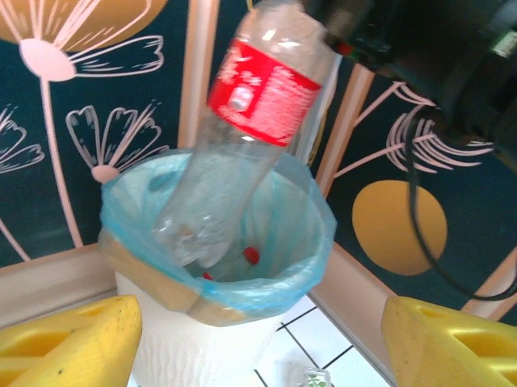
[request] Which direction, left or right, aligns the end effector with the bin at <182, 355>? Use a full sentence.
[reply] Horizontally, the bin at <182, 355> is offset from the gripper to the left.
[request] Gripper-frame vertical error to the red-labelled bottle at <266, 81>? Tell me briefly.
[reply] Go 49 mm up.
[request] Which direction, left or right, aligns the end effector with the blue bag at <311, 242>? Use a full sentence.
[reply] Horizontally, the blue bag at <311, 242> is offset from the gripper to the right.
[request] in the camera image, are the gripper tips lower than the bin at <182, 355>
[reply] No.
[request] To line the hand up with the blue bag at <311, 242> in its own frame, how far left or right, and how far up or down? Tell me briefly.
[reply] Move the gripper 61 mm right and 146 mm down.
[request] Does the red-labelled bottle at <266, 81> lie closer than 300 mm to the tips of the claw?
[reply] Yes
